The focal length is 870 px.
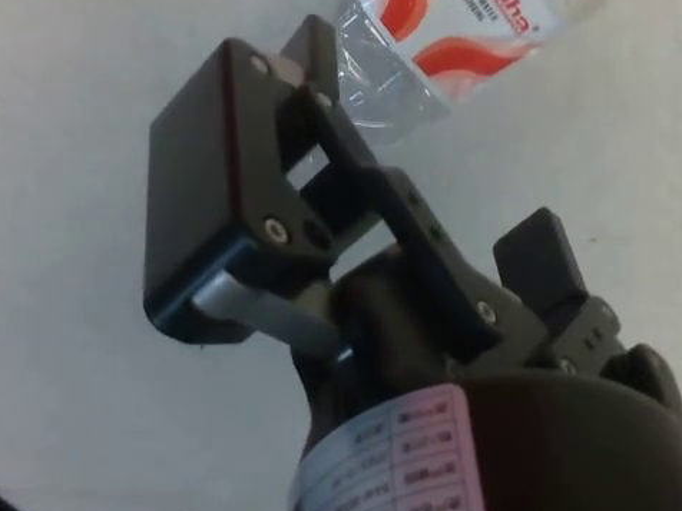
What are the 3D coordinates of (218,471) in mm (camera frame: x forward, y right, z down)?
(609, -86, 152)

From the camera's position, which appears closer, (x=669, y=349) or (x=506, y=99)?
(x=506, y=99)

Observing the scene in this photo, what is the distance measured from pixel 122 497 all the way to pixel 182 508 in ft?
0.149

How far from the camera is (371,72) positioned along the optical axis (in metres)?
0.305

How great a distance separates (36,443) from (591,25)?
17.42 inches

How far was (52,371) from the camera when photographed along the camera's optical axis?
52.7 cm

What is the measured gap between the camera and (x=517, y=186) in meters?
0.414

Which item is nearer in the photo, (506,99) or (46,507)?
(506,99)

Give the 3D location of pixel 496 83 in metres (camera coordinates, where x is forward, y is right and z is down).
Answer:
(0.373, 0.066, -0.073)

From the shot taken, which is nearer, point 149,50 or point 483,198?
point 149,50

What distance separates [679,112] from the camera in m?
0.383

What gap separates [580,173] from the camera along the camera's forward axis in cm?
40.8

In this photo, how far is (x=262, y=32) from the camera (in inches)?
14.03

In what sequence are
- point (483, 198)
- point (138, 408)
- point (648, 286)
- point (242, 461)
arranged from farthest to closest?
1. point (242, 461)
2. point (138, 408)
3. point (648, 286)
4. point (483, 198)

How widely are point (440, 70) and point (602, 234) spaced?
171 millimetres

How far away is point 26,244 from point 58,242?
0.017 meters

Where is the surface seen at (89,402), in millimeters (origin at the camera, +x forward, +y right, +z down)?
(551, -160, 94)

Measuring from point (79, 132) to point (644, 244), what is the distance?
0.277 m

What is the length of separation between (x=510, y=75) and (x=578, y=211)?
8.8 centimetres

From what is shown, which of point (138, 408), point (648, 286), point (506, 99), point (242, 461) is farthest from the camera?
point (242, 461)

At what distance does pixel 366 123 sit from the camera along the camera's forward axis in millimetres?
318

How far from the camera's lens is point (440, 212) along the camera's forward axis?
1.402 feet

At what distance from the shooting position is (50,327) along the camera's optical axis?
49.6cm
